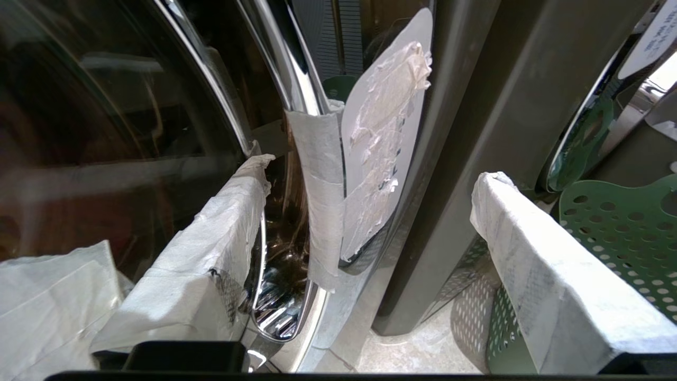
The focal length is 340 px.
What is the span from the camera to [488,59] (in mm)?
211

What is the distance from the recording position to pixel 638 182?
642 mm

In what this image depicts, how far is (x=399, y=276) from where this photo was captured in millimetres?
435

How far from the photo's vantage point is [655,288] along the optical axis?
579mm

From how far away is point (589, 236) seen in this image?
0.565m
